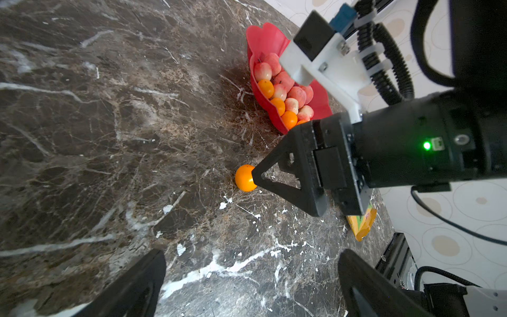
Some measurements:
Toward the yellow-green snack bag at pixel (362, 225): must the red scalloped fruit bowl at pixel (263, 35) shift left or right in the frame?
Answer:
right
Please state whether the yellow-green snack bag at pixel (362, 225) is down or up from the red scalloped fruit bowl at pixel (263, 35) in the image frame.
Answer:
down
